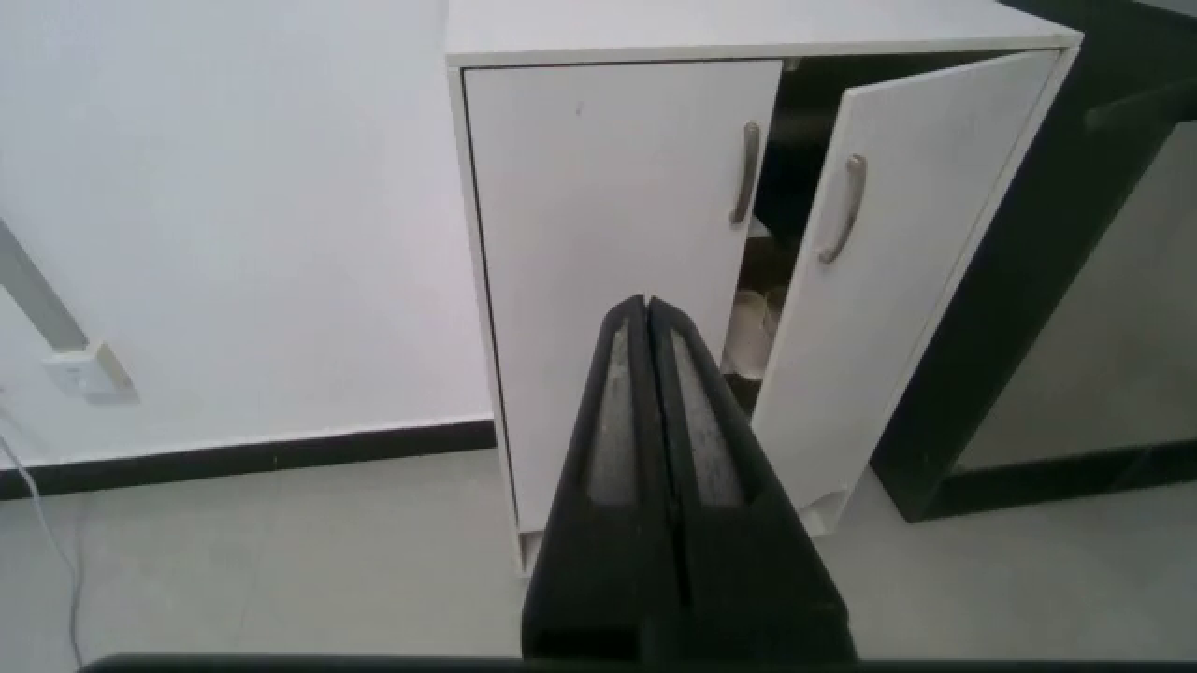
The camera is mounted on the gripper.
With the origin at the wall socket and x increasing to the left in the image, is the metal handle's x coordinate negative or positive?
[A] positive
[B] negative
[B]
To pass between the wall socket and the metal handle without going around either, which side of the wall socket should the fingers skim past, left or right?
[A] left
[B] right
[B]
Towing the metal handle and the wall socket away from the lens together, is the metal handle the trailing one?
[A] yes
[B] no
[A]
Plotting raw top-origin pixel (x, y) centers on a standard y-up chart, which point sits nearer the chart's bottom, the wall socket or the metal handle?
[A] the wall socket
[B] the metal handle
[B]
